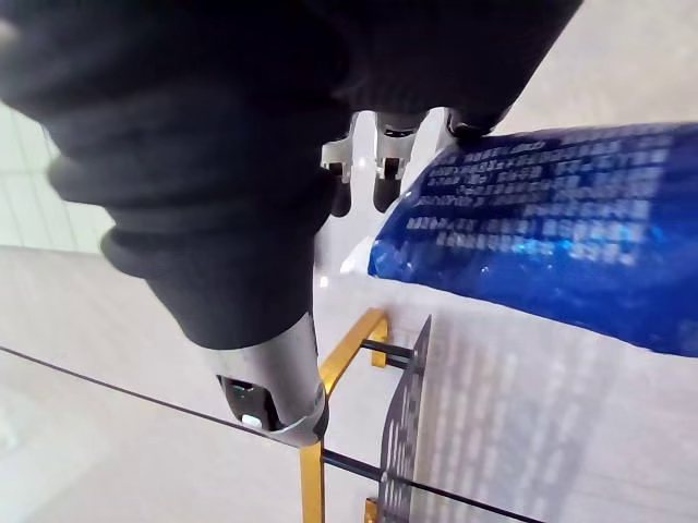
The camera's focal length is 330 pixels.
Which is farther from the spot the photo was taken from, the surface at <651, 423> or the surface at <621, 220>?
the surface at <651, 423>
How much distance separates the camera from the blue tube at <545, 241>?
7.4 cm
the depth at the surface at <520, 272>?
7.8 cm
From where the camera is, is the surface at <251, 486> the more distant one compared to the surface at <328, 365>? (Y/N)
Y
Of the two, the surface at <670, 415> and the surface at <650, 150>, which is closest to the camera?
the surface at <650, 150>
